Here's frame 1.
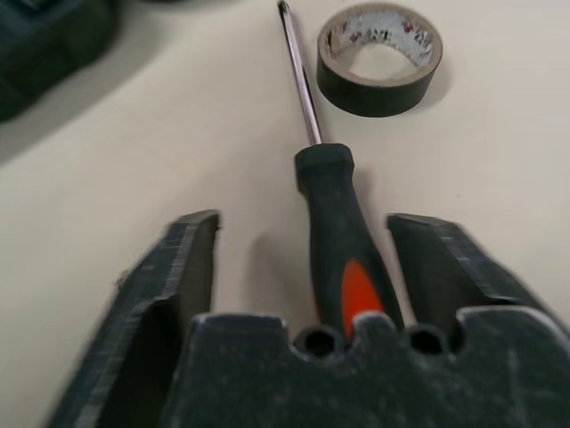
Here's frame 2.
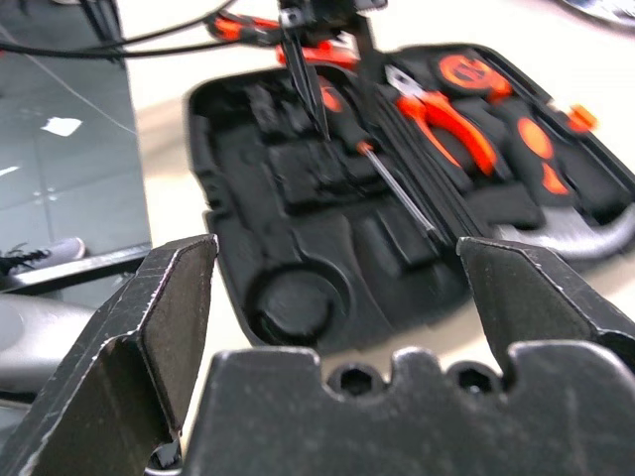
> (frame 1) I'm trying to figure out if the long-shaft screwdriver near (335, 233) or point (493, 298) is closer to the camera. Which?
Between point (493, 298) and the long-shaft screwdriver near (335, 233), the nearer to the camera turns out to be point (493, 298).
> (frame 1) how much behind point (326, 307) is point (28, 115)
The camera's distance to point (28, 115) is greater than its distance to point (326, 307) by 0.060 metres.
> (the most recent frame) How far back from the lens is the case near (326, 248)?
The depth of the case near (326, 248) is 0.230 metres.
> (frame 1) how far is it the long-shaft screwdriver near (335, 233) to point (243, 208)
A string stretched from the long-shaft screwdriver near (335, 233) to point (243, 208) would measure 0.039 metres.
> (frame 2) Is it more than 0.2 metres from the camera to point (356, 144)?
Yes.
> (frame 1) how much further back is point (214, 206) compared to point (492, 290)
From the viewpoint, point (214, 206) is farther than point (492, 290) by approximately 0.069 metres.
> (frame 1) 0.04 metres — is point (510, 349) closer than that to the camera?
No.
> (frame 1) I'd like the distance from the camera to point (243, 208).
Measured from the camera, point (243, 208) is 0.130 metres away.
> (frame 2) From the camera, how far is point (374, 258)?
Point (374, 258) has a depth from the camera of 0.244 metres.
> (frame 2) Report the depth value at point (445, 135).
Point (445, 135) sits 0.301 metres from the camera.
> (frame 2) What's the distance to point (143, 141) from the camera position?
The depth of point (143, 141) is 0.342 metres.
